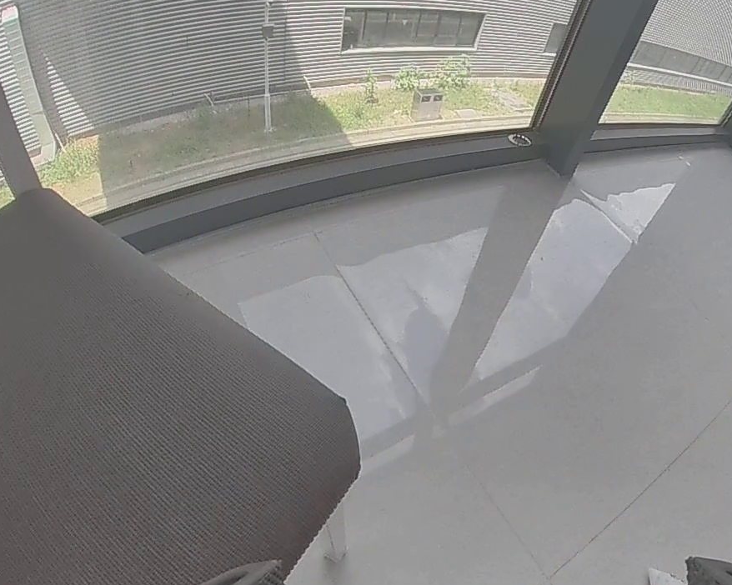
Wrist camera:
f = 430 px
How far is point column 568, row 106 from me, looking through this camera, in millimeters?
1122 mm or so.
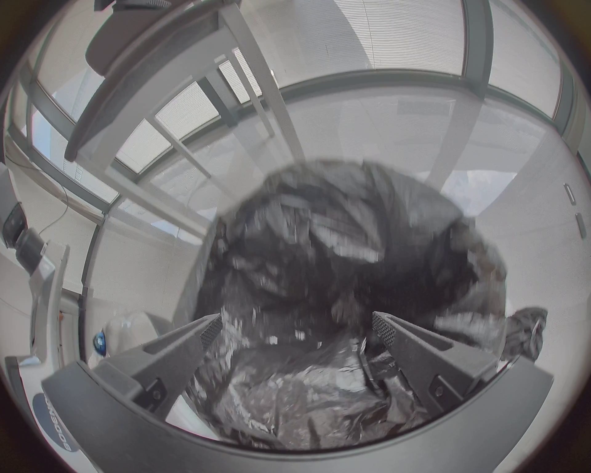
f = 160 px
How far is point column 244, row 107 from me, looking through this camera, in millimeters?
735 mm or so.
